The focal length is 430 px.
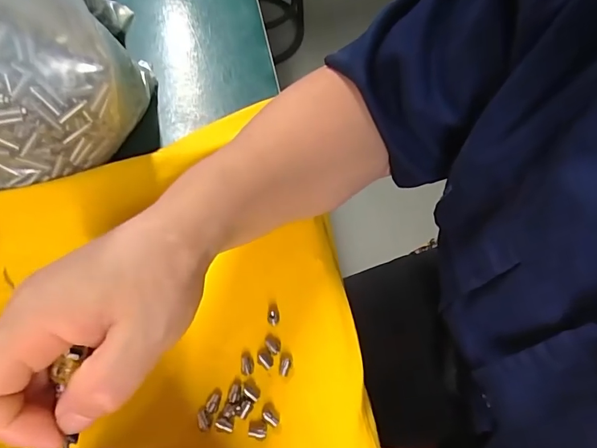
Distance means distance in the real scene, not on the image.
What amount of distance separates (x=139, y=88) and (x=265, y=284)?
0.573ft

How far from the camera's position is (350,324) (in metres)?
0.280

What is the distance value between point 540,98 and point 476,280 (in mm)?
108

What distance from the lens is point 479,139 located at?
234 mm

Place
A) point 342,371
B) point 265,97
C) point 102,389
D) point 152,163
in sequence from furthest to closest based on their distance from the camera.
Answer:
point 265,97, point 152,163, point 342,371, point 102,389

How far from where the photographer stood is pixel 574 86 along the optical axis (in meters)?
0.189

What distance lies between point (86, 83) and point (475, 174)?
233mm

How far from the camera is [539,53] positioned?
0.194 metres

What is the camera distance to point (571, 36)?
0.597 feet

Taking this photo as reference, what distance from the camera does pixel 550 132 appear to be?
20.1cm

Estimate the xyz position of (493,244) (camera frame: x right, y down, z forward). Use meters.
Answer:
(0.109, 0.012, 0.241)

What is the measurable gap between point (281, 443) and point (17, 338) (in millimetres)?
152

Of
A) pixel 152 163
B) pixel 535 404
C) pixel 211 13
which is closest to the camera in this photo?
pixel 535 404

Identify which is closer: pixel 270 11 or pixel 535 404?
pixel 535 404

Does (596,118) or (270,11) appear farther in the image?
(270,11)

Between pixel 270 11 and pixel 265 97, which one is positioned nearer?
pixel 265 97

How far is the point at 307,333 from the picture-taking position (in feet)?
0.901

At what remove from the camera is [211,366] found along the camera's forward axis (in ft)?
0.851

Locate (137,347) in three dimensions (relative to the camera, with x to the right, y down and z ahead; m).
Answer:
(-0.062, 0.047, 0.163)

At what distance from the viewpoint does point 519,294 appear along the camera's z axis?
9.27 inches

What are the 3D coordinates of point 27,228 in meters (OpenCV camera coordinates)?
(-0.178, 0.003, 0.281)

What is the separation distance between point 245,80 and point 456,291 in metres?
0.245

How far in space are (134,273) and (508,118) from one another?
0.191 meters
